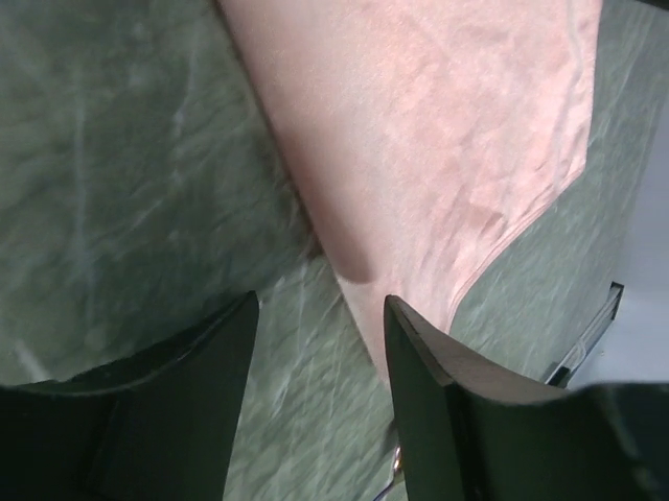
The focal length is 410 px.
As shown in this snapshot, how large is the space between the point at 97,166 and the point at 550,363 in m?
0.548

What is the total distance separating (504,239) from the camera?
0.275 m

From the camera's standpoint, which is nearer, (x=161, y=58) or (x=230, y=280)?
(x=161, y=58)

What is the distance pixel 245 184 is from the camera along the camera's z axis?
135 millimetres

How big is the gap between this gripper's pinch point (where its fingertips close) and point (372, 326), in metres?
0.062

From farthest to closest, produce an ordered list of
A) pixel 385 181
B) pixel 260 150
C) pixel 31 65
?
pixel 385 181
pixel 260 150
pixel 31 65

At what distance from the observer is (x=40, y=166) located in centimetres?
9.6

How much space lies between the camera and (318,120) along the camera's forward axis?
0.144m

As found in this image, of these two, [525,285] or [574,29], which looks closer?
[574,29]

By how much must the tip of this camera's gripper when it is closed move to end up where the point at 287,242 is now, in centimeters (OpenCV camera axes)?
(-1.1, -2.2, 0.6)

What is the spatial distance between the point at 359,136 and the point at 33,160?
10.6 centimetres

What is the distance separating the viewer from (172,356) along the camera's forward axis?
0.283 ft

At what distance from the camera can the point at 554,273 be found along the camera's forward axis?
0.392 m

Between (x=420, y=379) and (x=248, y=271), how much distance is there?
8.3cm

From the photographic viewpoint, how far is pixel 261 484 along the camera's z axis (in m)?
0.196

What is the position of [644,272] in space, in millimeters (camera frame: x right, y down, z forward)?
(468, 30, 609)

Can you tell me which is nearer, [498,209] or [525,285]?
[498,209]

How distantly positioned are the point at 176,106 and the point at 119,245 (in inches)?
1.65

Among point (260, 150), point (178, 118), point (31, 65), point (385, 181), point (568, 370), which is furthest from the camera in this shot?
point (568, 370)

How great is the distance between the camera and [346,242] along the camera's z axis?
0.571 ft

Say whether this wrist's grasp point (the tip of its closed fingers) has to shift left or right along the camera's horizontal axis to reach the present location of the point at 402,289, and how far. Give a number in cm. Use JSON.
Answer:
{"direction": "right", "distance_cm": 4.2}

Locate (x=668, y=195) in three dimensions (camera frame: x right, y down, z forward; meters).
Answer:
(0.443, -0.076, 0.535)

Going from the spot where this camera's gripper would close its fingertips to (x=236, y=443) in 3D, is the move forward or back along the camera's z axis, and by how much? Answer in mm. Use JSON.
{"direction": "forward", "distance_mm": 25}

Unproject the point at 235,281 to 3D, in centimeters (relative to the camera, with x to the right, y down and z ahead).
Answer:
(-3.5, 1.0, 14.5)

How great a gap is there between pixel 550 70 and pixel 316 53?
0.599 ft

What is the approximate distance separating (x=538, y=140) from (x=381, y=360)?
17.6 centimetres

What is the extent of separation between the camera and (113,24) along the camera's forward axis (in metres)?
0.096
